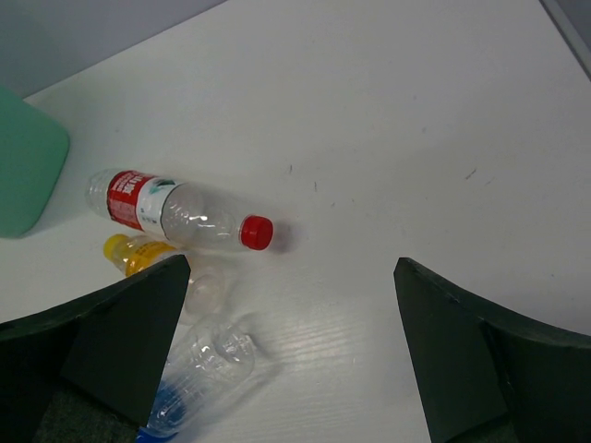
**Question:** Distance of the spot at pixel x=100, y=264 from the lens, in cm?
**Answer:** 43.6 centimeters

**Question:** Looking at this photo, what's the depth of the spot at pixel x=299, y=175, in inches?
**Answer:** 15.2 inches

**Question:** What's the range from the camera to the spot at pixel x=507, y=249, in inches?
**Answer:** 11.8 inches

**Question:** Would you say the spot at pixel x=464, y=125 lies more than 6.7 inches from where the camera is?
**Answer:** yes

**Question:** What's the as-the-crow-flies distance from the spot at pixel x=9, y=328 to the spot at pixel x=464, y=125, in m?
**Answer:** 0.364 meters

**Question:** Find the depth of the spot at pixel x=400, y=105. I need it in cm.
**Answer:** 37.4 centimeters

